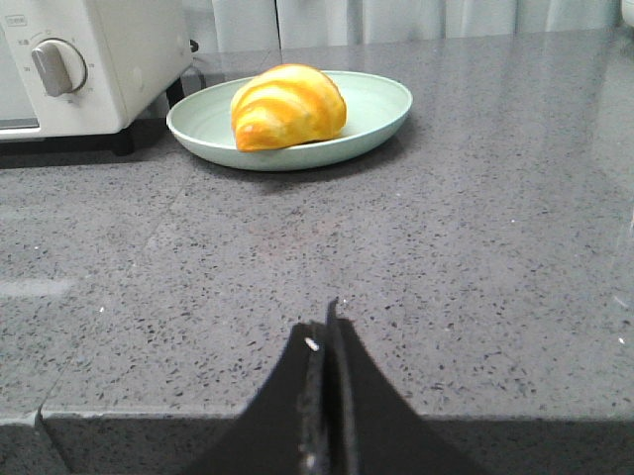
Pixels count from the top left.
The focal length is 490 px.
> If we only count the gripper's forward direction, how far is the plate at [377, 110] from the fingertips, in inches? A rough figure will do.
13 inches.
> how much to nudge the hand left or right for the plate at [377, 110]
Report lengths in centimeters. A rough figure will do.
Right by 5 centimeters.
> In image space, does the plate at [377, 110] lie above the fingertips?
Yes.
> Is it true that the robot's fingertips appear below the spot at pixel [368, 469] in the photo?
No.
